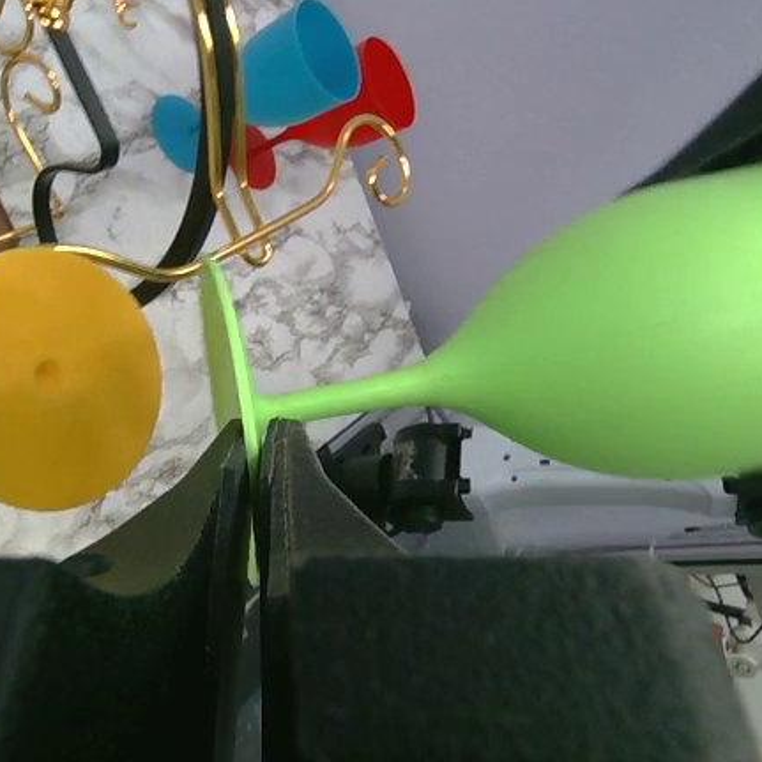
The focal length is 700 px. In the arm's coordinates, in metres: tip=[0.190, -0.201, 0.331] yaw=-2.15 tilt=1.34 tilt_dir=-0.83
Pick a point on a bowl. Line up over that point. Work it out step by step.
Bowl: at (678, 340)
Where the gripper would land: (73, 475)
Error right in the image ≈ 0.054 m
Error up in the image ≈ 0.018 m
Image right, in the arm's axes = (cos(yaw), sin(yaw)) = (cos(-2.15), sin(-2.15)) = (-0.547, -0.837)
Image up, in the arm's axes = (-sin(yaw), cos(yaw)) = (0.837, -0.547)
Move = error right · image right + error up · image up = 0.054 · (-0.547, -0.837) + 0.018 · (0.837, -0.547) = (-0.014, -0.055) m
New position = tip + move = (0.190, -0.201) + (-0.014, -0.055) = (0.176, -0.256) m
Length of the move = √((-0.014)² + (-0.055)²) = 0.057 m
Lined up to begin with (within 0.02 m)? 0.057 ≥ 0.02, so no
